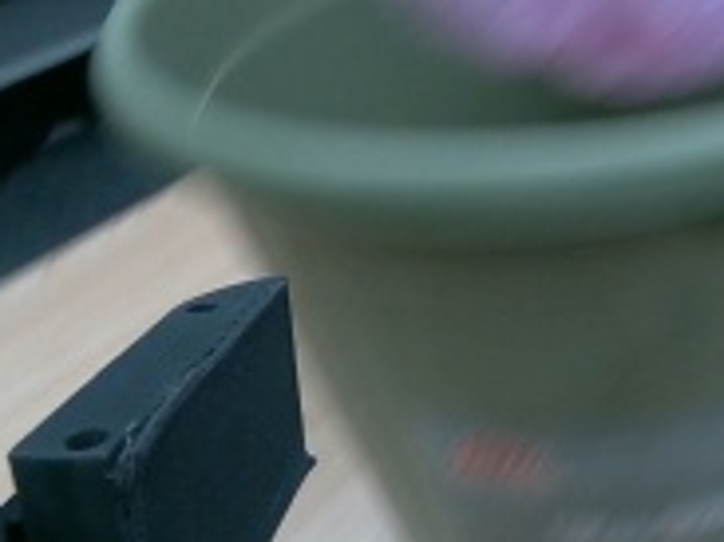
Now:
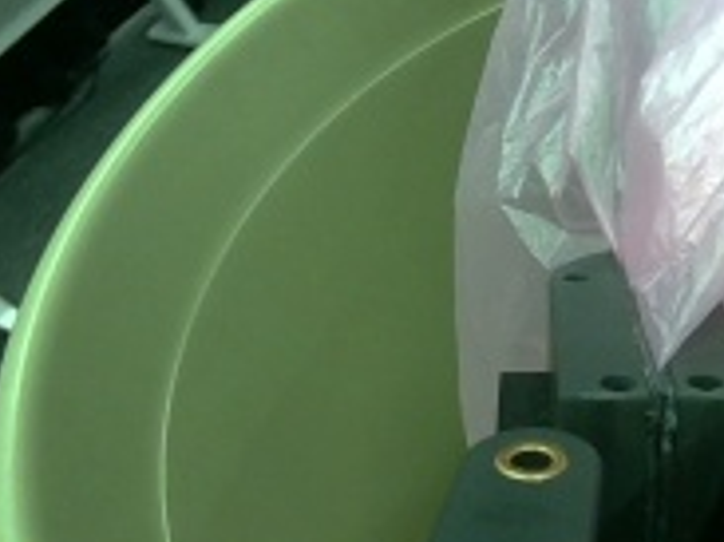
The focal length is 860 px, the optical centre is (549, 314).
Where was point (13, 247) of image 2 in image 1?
[11, 234]
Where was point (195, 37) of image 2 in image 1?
hidden
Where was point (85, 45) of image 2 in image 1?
hidden
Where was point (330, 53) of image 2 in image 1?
out of view
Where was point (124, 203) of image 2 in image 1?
out of view
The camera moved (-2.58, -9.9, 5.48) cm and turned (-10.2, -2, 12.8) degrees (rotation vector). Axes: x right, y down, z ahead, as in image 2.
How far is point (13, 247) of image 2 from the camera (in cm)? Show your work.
Match in image 1: (11, 234)
Lens distortion: small
Corrected for the turn = (11, 234) rotated by (10.2, 2, -12.8) degrees = (20, 200)
Disparity in y = 200 − 247 = -47 px
Pixels from centre = 200 − 314 = -114 px
Depth = (focal length × move down − pixels from centre × move ahead) ÷ disparity = (860 × (-9.9) − (-114) × 5.48) ÷ (-47) = (-8514 − (-624.72)) ÷ (-47) = -7889.28 ÷ (-47) = 167.9 cm
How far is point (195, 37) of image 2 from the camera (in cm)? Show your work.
Match in image 1: hidden, so can't triangulate
Estimated depth ≈ 192.3 cm
